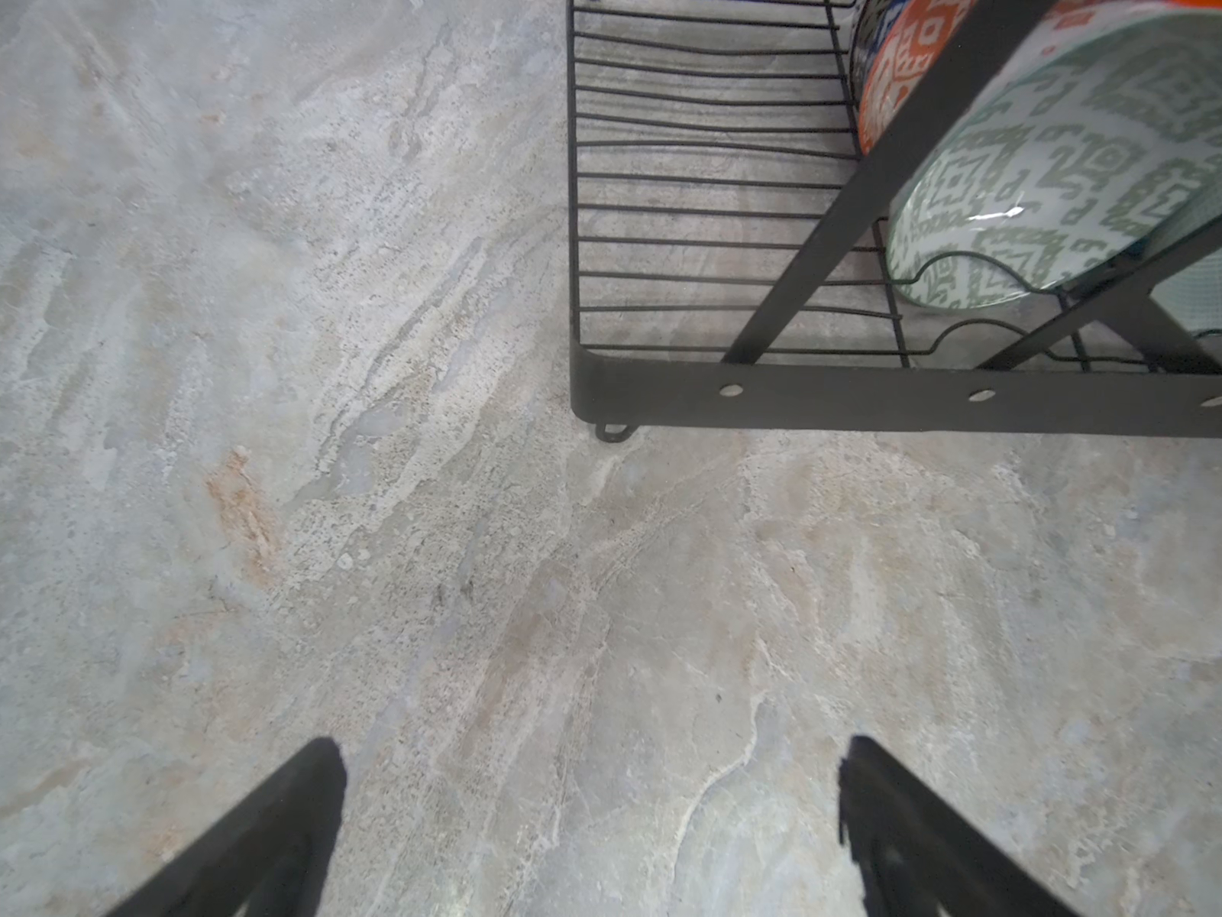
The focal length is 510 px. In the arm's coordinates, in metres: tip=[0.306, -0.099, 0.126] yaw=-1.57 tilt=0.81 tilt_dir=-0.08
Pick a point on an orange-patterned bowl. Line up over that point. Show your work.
Orange-patterned bowl: at (902, 55)
Going straight down, the gripper lands at: (570, 707)
Gap right in the image ≈ 0.140 m
Gap up in the image ≈ 0.248 m
Image right, in the arm's axes = (cos(yaw), sin(yaw)) = (cos(-1.57), sin(-1.57)) = (0.001, -1.000)
Image up, in the arm's axes = (-sin(yaw), cos(yaw)) = (1.000, 0.001)
Move = gap right · image right + gap up · image up = 0.140 · (0.001, -1.000) + 0.248 · (1.000, 0.001) = (0.248, -0.140) m
New position = tip + move = (0.306, -0.099) + (0.248, -0.140) = (0.554, -0.239) m
Distance to move = √(0.248² + (-0.140)²) = 0.285 m
Lined up before the move (within 0.02 m)? 0.285 ≥ 0.02, so no
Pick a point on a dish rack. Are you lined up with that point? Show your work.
Dish rack: at (744, 338)
Going straight down, the gripper lands at: (570, 707)
Gap right in the image ≈ 0.052 m
Gap up in the image ≈ 0.106 m
Image right, in the arm's axes = (cos(yaw), sin(yaw)) = (cos(-1.57), sin(-1.57)) = (0.001, -1.000)
Image up, in the arm's axes = (-sin(yaw), cos(yaw)) = (1.000, 0.001)
Move = gap right · image right + gap up · image up = 0.052 · (0.001, -1.000) + 0.106 · (1.000, 0.001) = (0.106, -0.052) m
New position = tip + move = (0.306, -0.099) + (0.106, -0.052) = (0.412, -0.151) m
Distance to move = √(0.106² + (-0.052)²) = 0.118 m
Lined up (within 0.02 m)? 0.118 ≥ 0.02, so no
